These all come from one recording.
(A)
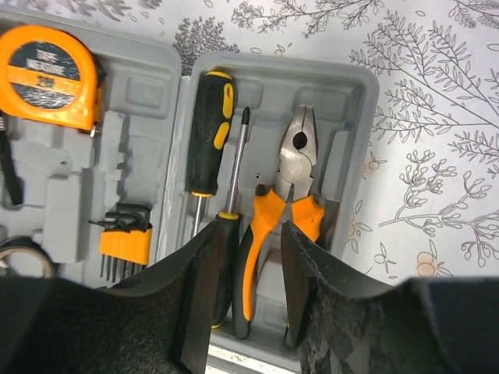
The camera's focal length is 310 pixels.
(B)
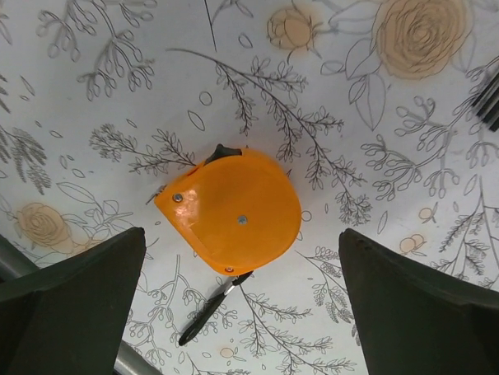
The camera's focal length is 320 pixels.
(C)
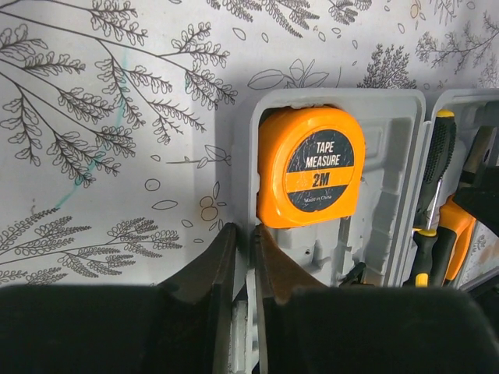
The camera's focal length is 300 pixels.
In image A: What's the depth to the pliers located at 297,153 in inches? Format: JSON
{"value_in": 7.6}
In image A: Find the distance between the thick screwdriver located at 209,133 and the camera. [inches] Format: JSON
{"value_in": 8.0}
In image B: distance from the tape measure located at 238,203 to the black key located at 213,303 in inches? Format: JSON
{"value_in": 3.0}
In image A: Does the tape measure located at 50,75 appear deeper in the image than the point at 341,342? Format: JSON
{"value": true}
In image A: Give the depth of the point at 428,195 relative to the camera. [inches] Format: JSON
{"value_in": 7.7}
